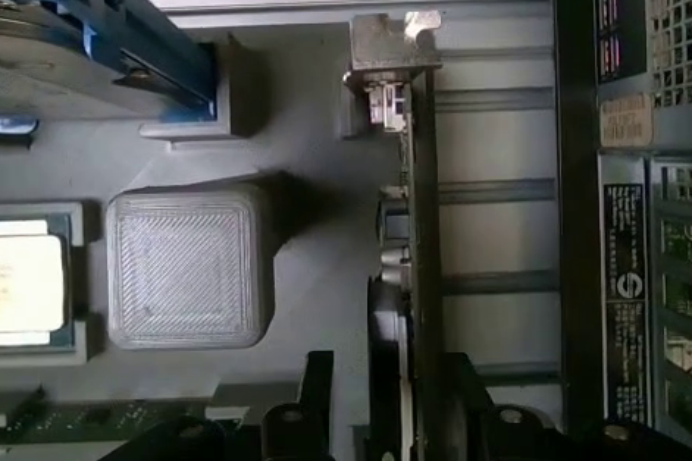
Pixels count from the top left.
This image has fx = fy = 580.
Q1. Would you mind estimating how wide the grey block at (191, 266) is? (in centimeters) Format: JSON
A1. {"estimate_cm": 2.9}

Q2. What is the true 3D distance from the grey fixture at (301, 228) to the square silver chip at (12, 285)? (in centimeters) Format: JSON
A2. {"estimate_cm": 11.4}

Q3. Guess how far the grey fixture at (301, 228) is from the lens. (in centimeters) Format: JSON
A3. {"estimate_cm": 24.1}

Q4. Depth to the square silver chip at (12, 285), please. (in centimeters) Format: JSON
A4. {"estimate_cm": 22.2}

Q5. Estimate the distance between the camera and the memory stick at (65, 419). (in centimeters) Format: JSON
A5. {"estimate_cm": 22.4}

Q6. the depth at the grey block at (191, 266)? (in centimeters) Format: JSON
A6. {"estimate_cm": 10.0}

